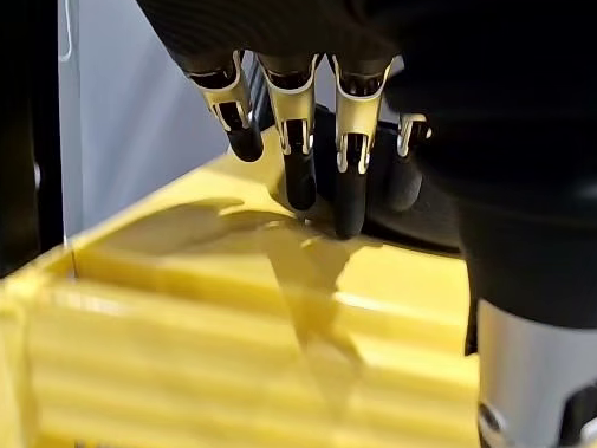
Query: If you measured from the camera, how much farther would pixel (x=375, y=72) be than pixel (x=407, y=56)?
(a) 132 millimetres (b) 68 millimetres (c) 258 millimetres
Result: (b)
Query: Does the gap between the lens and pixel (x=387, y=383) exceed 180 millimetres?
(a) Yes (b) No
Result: (b)
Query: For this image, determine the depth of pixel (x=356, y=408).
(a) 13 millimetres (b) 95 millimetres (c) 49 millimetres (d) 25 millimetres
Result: (b)
